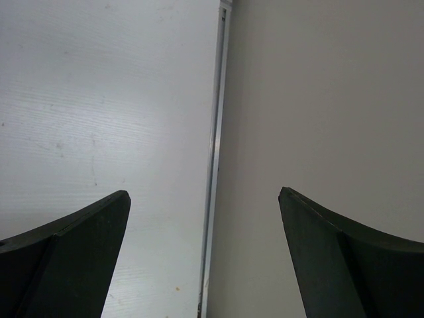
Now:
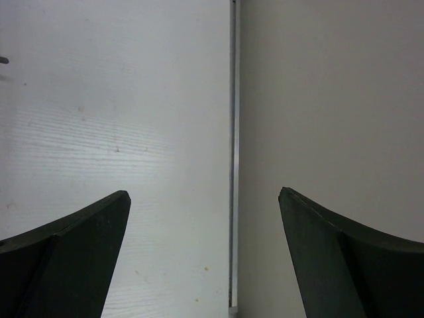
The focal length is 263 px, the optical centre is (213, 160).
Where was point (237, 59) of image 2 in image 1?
[222, 82]
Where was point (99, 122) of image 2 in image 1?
[78, 158]
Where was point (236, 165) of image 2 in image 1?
[213, 188]
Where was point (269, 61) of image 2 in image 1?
[252, 90]
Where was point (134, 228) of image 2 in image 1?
hidden
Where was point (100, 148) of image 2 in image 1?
[78, 183]
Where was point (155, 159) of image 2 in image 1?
[132, 190]
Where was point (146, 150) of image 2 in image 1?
[124, 182]
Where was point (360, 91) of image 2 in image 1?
[328, 145]
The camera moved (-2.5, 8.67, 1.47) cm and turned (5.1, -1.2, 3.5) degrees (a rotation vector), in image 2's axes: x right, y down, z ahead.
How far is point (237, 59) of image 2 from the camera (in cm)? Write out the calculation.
Match in image 1: (222, 82)
Lens distortion: small
With the camera's turn undone = (222, 82) rotated by (-5.1, 1.2, -3.5) degrees = (223, 106)
Parallax in y = 106 - 59 = 47 px
Pixels from centre = 106 - 160 = -54 px
Depth = (focal length · move down - pixels from centre · move ahead) / parallax = (263 · 8.67 - (-54) · 1.47) / 47 = (2280.21 - (-79.38)) / 47 = 2359.59 / 47 = 50.2 cm
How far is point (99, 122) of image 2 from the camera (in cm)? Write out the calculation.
Match in image 1: (78, 158)
Lens distortion: small
With the camera's turn undone = (78, 158) rotated by (-5.1, 1.2, -3.5) degrees = (85, 189)
Parallax in y = 189 - 122 = 67 px
Pixels from centre = 189 - 160 = 29 px
Depth = (focal length · move down - pixels from centre · move ahead) / parallax = (263 · 8.67 - 29 · 1.47) / 67 = (2280.21 - 42.63) / 67 = 2237.58 / 67 = 33.4 cm
